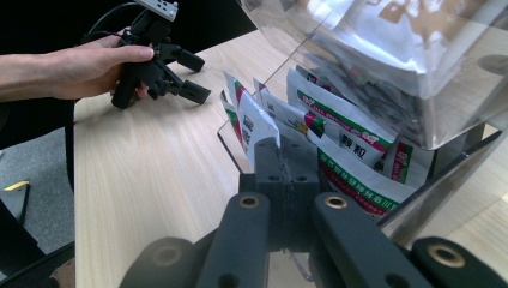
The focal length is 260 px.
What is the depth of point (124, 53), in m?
0.310
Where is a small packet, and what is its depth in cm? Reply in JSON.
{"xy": [366, 139], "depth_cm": 13.2}
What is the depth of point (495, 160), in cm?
12.1
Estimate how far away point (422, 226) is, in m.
0.147
